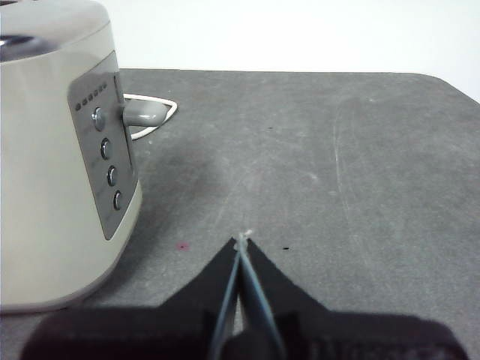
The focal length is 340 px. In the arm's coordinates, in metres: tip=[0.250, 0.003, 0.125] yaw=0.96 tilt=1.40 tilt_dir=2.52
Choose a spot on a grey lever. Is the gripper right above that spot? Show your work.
Grey lever: at (143, 112)
Spot straight below the gripper: below the image
Gap right in the image: about -0.074 m
Gap up in the image: about 0.137 m
Image right, in the arm's axes = (cos(yaw), sin(yaw)) = (cos(0.96), sin(0.96)) = (0.574, 0.819)
Image up, in the arm's axes = (-sin(yaw), cos(yaw)) = (-0.819, 0.574)
Move = gap right * image right + gap up * image up = -0.074 * (0.574, 0.819) + 0.137 * (-0.819, 0.574) = (-0.155, 0.018) m
Goal = tip + move = (0.250, 0.003) + (-0.155, 0.018) = (0.095, 0.021) m
Length of the move = sqrt((-0.155)^2 + 0.018^2) = 0.156 m
Lined up (within 0.02 m)? 0.156 >= 0.02, so no
